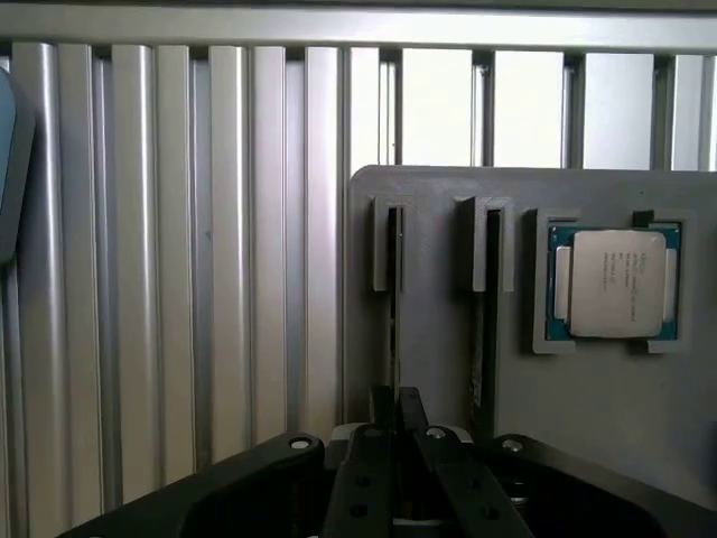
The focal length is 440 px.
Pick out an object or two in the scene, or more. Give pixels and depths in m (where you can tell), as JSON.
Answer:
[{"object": "processor chip", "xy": [613, 283], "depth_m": 0.170}, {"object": "ram", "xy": [393, 294]}, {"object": "holder", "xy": [436, 371], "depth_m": 0.185}]

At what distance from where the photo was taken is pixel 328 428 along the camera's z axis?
192 millimetres

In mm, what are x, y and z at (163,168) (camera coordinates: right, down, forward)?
(-83, -45, 187)

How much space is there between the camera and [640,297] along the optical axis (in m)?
0.171

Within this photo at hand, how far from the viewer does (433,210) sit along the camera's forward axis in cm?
18.2

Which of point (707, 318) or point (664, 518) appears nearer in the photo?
point (664, 518)

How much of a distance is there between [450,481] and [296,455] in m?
0.034

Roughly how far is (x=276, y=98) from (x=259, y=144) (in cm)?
2.1

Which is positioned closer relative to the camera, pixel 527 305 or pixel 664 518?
pixel 664 518

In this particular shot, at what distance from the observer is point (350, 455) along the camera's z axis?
3.87 inches

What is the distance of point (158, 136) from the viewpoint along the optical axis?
18.6cm

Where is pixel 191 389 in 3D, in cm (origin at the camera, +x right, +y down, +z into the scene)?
(-7.2, 5.0, 19.0)

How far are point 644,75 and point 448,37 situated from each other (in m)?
0.088

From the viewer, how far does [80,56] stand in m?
0.182

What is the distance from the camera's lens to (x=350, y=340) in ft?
0.619

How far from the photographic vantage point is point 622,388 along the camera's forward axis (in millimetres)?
187

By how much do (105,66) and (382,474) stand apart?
198mm
